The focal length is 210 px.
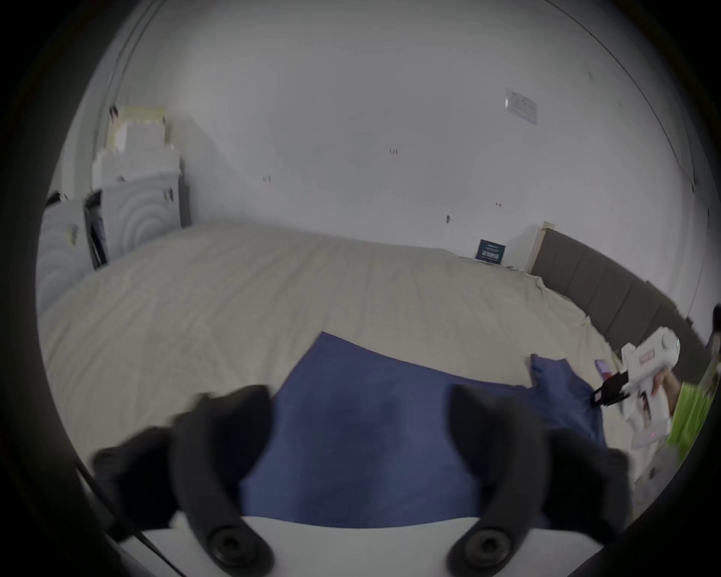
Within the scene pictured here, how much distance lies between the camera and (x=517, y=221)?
95.6 cm

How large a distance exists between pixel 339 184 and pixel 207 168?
855 mm

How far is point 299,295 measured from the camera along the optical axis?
0.48 m

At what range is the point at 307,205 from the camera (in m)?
1.03

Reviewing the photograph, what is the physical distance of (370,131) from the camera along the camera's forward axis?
32.99 inches

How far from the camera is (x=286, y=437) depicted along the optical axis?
20.8 centimetres

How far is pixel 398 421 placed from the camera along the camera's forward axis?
0.830 ft

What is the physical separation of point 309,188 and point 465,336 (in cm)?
96.6

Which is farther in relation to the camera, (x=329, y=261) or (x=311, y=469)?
(x=329, y=261)

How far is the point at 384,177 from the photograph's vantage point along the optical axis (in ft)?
3.08

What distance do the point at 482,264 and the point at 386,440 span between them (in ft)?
3.23

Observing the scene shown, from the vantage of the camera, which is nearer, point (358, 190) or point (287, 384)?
point (287, 384)

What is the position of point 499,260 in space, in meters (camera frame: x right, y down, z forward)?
(0.808, -0.166, 1.071)

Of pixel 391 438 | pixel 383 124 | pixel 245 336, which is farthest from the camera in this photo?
pixel 383 124

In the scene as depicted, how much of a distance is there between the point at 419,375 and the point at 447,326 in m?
0.18

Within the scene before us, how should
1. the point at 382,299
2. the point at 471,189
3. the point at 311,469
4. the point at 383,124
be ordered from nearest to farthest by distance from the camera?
the point at 311,469 < the point at 382,299 < the point at 383,124 < the point at 471,189

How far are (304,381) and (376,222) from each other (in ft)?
2.97

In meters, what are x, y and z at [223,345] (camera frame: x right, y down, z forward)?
(-0.238, 0.097, 0.310)

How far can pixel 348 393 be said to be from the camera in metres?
0.28

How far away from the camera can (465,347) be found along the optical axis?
1.327 feet

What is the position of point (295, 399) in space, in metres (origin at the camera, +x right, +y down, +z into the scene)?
(-0.090, 0.152, 0.258)

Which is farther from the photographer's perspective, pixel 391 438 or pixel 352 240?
pixel 352 240

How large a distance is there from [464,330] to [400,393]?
25.2cm
